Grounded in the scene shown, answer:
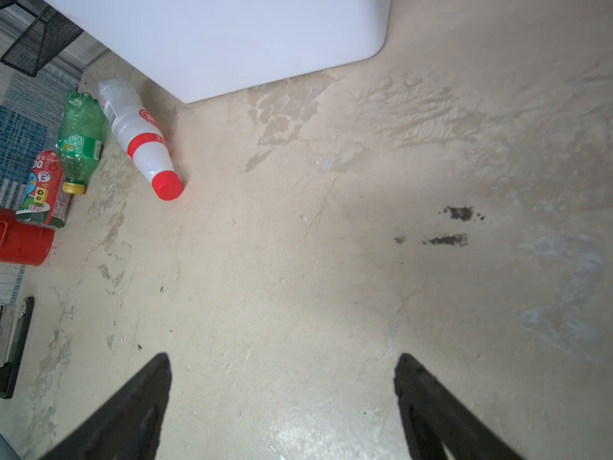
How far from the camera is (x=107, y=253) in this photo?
35.3cm

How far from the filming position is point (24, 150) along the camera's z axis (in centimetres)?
52.7

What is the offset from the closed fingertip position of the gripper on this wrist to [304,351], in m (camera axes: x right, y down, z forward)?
(0.006, 0.035, 0.101)

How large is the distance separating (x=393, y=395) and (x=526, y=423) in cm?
6.3

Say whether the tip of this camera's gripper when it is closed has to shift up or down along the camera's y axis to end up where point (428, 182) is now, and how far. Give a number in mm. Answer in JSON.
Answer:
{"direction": "up", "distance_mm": 81}

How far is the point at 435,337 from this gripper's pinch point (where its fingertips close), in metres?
0.112

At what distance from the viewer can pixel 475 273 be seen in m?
0.165

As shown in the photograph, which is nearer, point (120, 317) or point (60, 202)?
point (120, 317)

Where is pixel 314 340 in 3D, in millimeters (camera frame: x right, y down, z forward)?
(5, 77, 195)

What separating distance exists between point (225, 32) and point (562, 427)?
1.065 feet

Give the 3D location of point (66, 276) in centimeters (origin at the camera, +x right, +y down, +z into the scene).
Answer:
(-40.0, 7.2, 39.4)

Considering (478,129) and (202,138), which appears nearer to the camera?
(478,129)

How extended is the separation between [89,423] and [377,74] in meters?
0.259

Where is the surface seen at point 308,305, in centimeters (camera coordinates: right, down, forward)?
(0.0, 5.5, 20.4)

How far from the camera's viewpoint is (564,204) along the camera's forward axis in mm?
156

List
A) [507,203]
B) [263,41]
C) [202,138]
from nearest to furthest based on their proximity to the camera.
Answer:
1. [507,203]
2. [263,41]
3. [202,138]

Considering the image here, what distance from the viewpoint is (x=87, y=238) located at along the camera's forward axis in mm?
391

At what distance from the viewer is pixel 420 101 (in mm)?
202

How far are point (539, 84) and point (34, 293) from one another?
72.4 cm

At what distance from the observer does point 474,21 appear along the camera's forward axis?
19.9 centimetres

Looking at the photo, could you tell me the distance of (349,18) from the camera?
0.193m

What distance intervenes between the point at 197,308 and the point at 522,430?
24.8 centimetres

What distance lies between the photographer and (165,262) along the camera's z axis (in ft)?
0.954

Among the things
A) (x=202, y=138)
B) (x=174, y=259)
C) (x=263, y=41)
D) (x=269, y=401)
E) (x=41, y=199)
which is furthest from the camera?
(x=41, y=199)

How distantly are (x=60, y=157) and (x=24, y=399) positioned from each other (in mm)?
364

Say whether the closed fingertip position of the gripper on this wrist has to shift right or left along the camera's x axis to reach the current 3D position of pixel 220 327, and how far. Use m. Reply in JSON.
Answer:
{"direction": "left", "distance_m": 0.073}

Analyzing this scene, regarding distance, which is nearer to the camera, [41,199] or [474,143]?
[474,143]
